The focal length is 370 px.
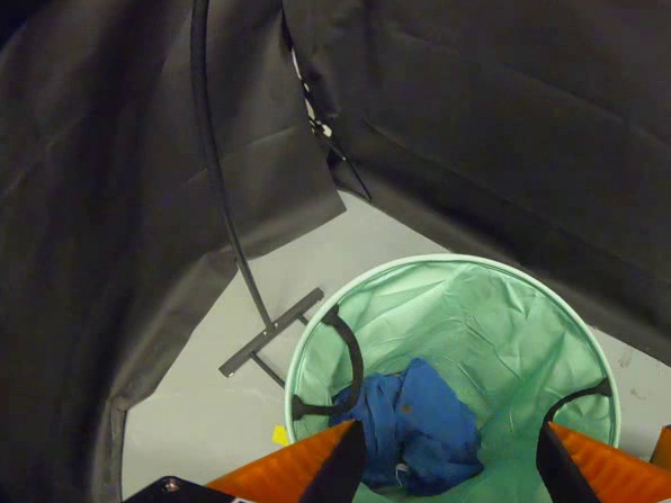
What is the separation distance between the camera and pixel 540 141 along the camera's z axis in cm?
56.7

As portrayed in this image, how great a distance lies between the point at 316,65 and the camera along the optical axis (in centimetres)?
77.2

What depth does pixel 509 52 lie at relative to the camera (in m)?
0.495

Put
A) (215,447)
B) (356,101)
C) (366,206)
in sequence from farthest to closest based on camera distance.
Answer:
(366,206) > (356,101) > (215,447)

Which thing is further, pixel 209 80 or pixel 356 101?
pixel 356 101

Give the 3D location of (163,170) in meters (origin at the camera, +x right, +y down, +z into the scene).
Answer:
(-0.364, -0.183, 0.660)

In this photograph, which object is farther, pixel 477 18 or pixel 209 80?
pixel 209 80

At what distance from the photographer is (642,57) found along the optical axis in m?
0.338

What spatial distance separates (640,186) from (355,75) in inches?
26.12

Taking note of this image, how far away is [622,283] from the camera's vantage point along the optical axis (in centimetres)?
62.2

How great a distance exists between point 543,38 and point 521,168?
30.5cm

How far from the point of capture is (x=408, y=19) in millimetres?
571

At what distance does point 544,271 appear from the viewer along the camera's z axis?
75.7cm

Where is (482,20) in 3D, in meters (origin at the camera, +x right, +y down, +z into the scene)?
(0.211, -0.480, 0.484)

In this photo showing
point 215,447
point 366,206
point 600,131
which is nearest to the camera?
point 600,131

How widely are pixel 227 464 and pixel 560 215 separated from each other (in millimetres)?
920

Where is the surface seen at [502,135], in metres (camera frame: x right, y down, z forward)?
(0.307, -0.266, 0.614)

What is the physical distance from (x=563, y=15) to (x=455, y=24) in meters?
0.201

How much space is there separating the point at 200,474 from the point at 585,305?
100.8 cm

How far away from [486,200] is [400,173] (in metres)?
0.226

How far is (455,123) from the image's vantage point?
66.5 cm

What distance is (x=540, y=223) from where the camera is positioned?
0.682 meters
